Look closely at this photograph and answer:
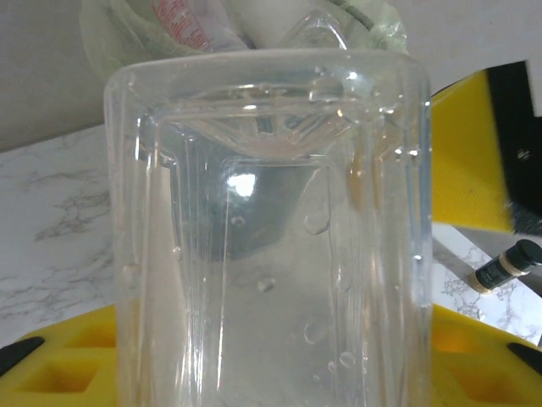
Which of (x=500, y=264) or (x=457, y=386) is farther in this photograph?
(x=500, y=264)

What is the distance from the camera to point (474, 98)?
0.112 meters

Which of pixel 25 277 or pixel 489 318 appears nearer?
pixel 25 277

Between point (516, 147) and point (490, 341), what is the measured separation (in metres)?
0.078

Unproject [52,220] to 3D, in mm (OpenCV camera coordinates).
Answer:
(-285, 25, 430)

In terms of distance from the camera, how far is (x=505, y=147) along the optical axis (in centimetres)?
11.3

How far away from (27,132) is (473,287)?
0.741 m

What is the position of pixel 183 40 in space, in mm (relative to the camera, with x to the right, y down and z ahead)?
(-67, -125, 254)

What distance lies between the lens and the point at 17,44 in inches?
16.82

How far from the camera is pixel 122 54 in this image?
0.233 m

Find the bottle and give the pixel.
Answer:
(271, 237)

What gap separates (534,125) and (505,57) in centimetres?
50.1

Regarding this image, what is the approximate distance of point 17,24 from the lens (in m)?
0.413

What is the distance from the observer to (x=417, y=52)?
579 mm

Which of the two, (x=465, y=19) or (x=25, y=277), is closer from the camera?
(x=25, y=277)

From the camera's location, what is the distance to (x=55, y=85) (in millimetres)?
493

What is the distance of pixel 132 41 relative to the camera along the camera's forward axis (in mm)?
224

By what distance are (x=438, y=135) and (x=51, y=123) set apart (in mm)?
593
